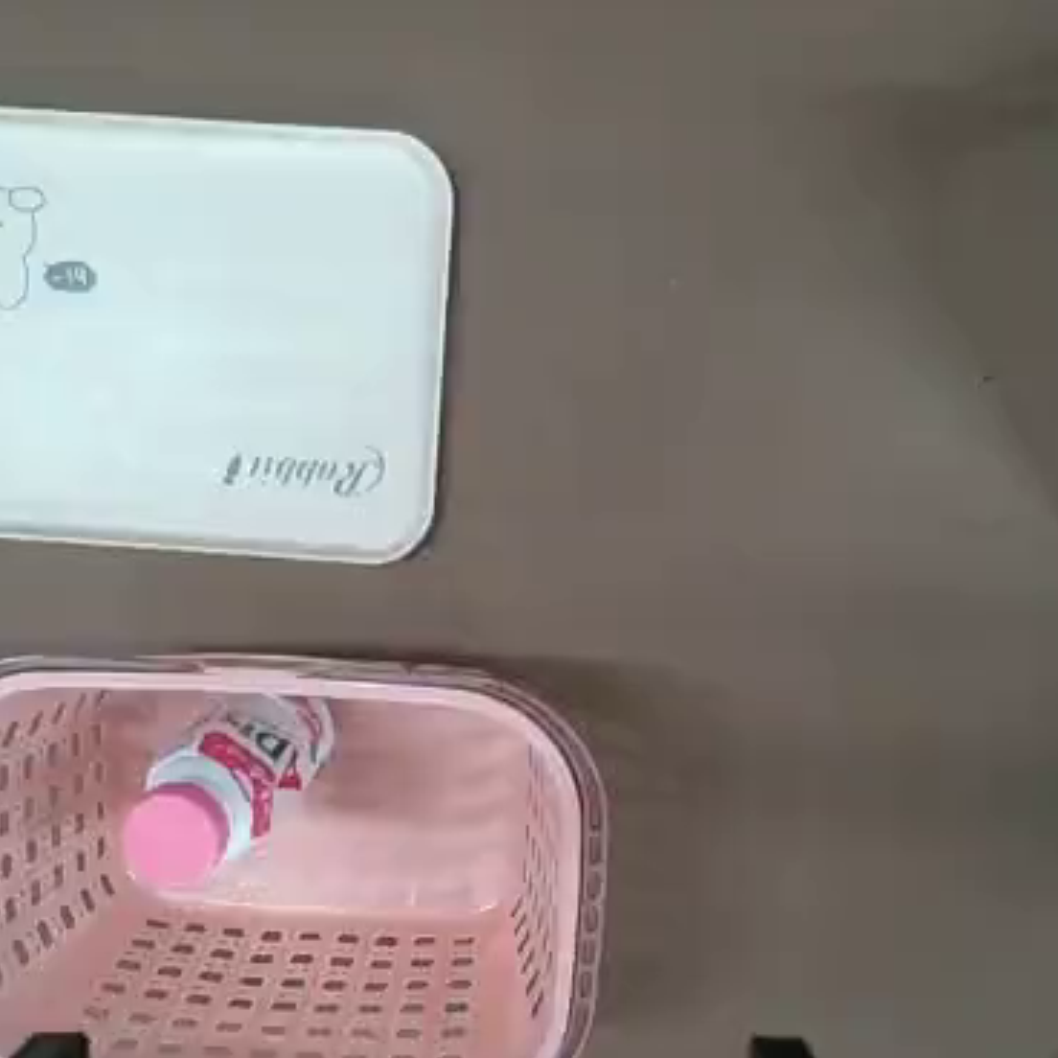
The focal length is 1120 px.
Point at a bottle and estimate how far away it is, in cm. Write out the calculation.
Location: (260, 748)
Endpoints: (182, 742), (269, 830)
Size in the image = √((269 − 182)² + (830 − 742)²) = 124 px
Physical size ≈ 5.3 cm
Depth = focal length × physical size ÷ size in the image = 1120 × 5.3 ÷ 124 = 47.9 cm
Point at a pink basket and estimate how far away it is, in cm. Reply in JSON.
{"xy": [395, 955], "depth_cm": 62.6}
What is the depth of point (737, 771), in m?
0.634
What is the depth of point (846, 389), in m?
0.592
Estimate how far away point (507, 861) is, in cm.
64.3
